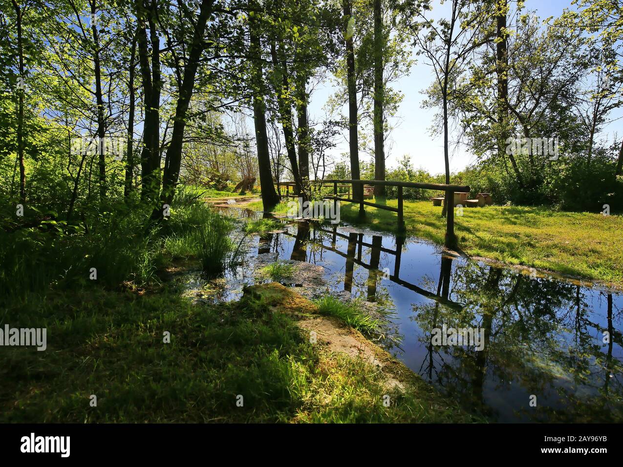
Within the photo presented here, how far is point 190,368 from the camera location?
205 centimetres

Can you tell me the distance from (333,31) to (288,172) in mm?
5924

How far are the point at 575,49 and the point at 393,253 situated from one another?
13.0 meters

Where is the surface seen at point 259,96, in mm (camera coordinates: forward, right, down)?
(4987, -839, -2206)

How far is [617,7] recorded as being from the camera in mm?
9204

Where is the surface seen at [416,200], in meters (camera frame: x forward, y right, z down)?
(14.87, 5.07, -1.59)

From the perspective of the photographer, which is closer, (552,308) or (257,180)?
(552,308)

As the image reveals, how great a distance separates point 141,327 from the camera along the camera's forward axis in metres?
2.55

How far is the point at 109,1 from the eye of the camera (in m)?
3.80

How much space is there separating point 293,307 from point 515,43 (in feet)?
50.2

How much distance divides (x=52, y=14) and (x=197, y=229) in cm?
341

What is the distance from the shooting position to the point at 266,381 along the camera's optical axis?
191 cm

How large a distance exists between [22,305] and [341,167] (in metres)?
19.1

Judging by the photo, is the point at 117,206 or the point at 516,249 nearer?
the point at 117,206

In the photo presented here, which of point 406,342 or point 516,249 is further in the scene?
point 516,249

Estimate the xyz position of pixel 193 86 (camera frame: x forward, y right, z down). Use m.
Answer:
(4.89, -1.86, -2.32)

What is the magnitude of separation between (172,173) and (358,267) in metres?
3.53

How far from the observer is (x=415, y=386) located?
212 centimetres

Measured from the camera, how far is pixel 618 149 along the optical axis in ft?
45.8

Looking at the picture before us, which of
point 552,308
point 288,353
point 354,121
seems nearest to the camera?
point 288,353

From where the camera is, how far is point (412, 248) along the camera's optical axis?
6.21 m

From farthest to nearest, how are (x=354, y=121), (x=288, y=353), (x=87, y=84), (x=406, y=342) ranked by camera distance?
(x=354, y=121), (x=87, y=84), (x=406, y=342), (x=288, y=353)

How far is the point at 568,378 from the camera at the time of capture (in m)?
2.23
